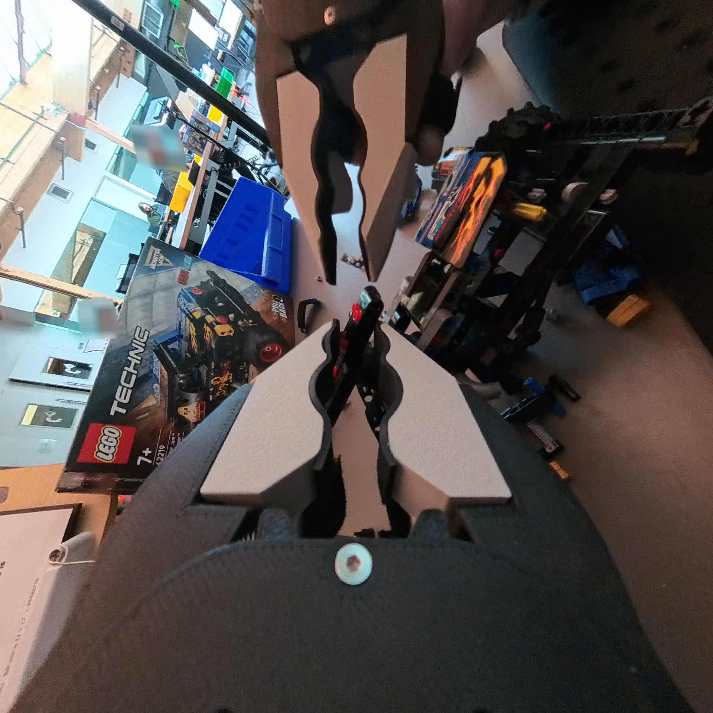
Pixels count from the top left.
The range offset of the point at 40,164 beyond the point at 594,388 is 185.8 inches.
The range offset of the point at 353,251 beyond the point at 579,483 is 8.5 inches.
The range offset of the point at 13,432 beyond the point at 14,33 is 34.4 inches.
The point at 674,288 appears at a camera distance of 5.1 inches.
